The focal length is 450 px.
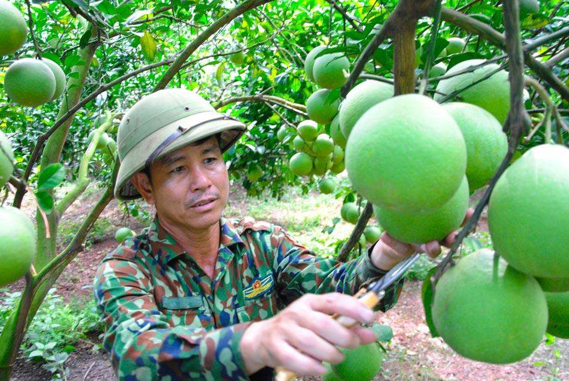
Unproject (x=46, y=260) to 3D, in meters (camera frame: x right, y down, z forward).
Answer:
(-1.30, 0.38, 2.43)

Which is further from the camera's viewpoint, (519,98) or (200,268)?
(200,268)

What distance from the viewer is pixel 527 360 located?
12.2 ft

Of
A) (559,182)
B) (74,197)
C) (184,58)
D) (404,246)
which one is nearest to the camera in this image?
(559,182)

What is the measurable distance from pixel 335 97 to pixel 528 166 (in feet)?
2.15

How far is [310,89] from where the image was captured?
3.50m

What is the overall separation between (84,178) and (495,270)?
244 cm

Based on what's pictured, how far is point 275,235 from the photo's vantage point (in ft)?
6.56

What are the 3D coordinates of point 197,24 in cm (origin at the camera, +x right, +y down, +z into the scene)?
(-61, -116, 313)

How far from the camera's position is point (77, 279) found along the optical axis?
5172 millimetres

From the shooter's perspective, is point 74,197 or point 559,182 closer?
point 559,182

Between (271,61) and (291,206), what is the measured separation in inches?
194

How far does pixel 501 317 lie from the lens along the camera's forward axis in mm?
651

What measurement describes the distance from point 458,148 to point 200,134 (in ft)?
3.81

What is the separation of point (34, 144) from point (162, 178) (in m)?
3.09

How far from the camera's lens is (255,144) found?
3649 mm

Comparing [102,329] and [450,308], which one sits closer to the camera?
[450,308]

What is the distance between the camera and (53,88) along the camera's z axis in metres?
1.56

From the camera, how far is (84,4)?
4.25ft

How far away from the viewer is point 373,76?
0.88 m

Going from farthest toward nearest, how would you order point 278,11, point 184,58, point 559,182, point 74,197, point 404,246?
point 278,11
point 74,197
point 184,58
point 404,246
point 559,182

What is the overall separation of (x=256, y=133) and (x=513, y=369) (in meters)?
2.84

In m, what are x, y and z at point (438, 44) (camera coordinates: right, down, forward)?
(0.38, -0.35, 1.08)
